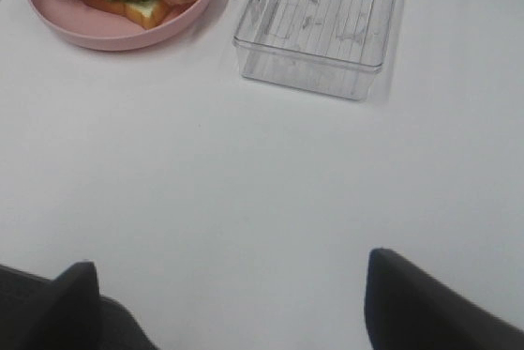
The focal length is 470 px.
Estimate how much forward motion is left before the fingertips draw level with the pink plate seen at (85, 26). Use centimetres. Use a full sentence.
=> The approach-axis offset between the TCP and the pink plate seen at (85, 26) is 40.5 centimetres.
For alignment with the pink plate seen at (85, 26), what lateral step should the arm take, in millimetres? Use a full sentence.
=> The lateral offset of the pink plate seen at (85, 26) from the gripper fingertips is 133 millimetres left.
